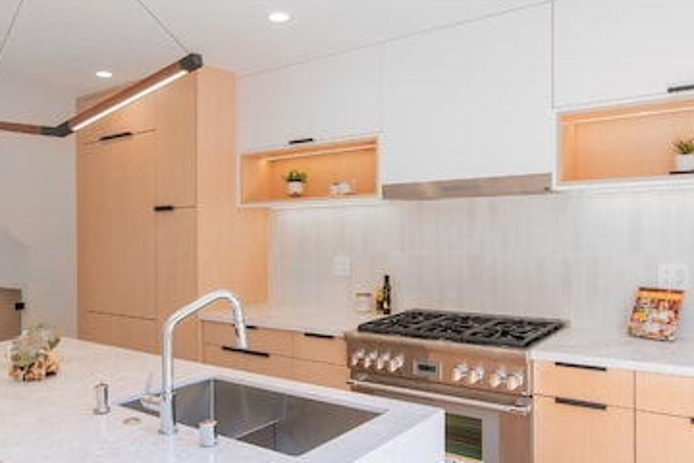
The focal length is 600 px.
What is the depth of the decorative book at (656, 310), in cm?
264.6
